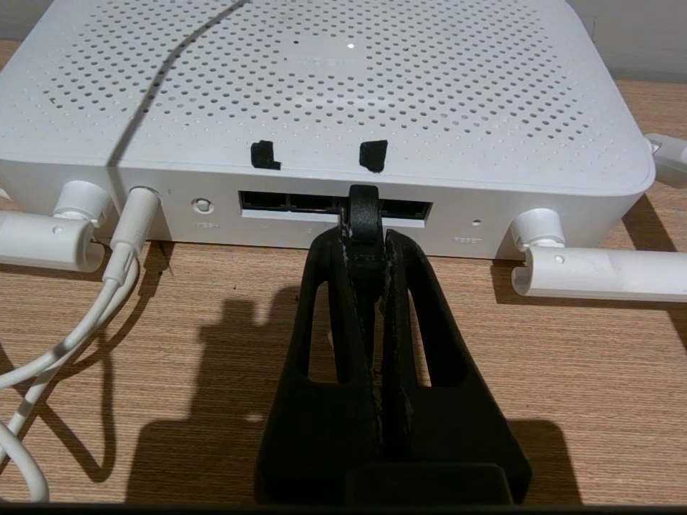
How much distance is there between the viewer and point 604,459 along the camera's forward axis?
140mm

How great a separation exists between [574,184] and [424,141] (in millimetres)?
48

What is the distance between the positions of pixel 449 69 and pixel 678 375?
0.131 meters

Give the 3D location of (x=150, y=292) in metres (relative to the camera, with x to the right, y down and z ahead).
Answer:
(-0.069, 0.013, 0.161)

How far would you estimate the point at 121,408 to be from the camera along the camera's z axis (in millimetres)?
137

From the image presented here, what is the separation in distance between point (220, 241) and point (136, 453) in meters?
0.075

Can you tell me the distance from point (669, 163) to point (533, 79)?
0.055 metres

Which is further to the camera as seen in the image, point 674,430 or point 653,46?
point 653,46

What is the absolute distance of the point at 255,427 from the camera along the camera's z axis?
5.39 inches

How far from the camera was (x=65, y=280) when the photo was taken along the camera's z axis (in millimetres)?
161

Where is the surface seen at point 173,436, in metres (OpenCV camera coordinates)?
(-0.051, 0.053, 0.134)

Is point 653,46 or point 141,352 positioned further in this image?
point 653,46

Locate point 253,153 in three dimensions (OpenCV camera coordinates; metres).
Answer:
(-0.027, -0.031, 0.139)

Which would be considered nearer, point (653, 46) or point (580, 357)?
point (580, 357)

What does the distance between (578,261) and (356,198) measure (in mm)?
68

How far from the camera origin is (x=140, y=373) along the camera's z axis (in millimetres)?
144

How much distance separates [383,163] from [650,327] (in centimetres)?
11.4

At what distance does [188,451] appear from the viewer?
132mm

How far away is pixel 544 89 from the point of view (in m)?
0.167

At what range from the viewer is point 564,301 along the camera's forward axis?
0.171 metres

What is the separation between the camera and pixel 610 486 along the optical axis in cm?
13.6
